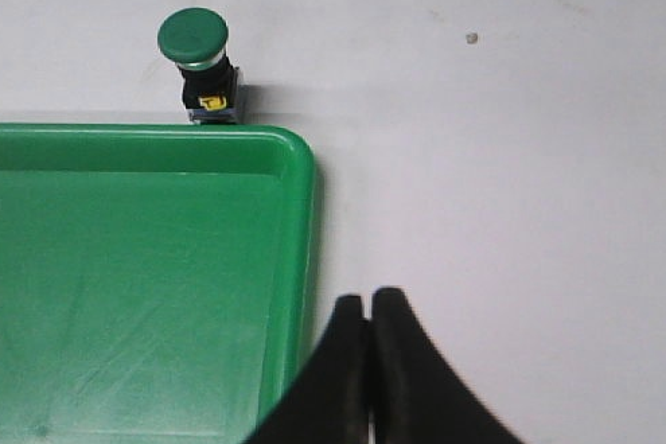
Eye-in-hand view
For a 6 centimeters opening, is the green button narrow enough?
yes
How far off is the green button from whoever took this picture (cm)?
36.2 centimeters
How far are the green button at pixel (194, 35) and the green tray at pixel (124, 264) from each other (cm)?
13.4 centimeters
